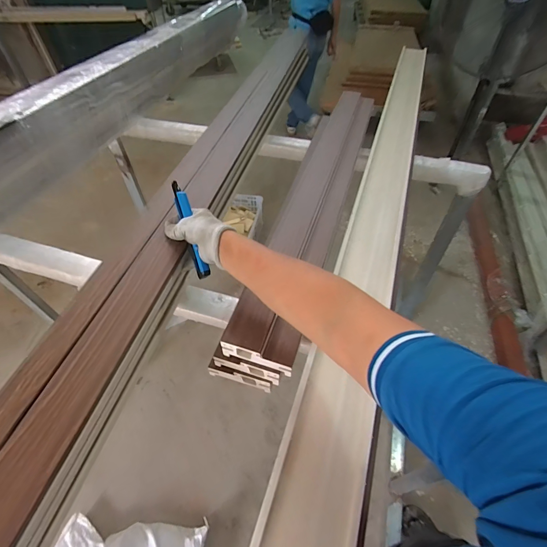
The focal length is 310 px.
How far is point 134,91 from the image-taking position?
1.039m

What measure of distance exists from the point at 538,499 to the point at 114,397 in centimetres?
46.2

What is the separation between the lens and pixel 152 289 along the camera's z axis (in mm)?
438

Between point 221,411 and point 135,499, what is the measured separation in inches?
17.22

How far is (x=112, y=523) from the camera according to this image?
3.692 feet

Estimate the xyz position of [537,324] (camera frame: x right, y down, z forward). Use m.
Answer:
(1.350, 0.260, 1.577)

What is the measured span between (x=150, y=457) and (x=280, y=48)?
6.569 feet

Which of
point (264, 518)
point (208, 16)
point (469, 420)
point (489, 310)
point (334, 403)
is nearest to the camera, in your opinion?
point (469, 420)

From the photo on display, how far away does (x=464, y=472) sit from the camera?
18.6 centimetres

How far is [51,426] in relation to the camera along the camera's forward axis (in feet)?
1.044

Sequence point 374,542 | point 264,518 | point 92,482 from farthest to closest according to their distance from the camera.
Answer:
point 92,482 > point 374,542 > point 264,518

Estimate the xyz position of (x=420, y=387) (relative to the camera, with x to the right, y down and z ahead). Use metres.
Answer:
(0.104, 0.081, 0.218)

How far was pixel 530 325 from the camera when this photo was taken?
1.583m

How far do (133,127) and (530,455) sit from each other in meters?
1.278

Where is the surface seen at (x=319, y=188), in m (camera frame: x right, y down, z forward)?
(0.095, -0.176, 0.642)

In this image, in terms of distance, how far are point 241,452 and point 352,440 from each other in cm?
109.3

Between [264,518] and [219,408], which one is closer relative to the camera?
[264,518]

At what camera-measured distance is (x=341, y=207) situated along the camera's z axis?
0.629 metres

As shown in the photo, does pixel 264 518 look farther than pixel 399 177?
No

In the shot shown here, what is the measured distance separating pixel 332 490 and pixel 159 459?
120.0cm

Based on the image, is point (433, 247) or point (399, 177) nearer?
point (399, 177)

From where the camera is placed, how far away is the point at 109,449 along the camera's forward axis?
126.8cm

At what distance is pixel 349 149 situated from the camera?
76.7cm
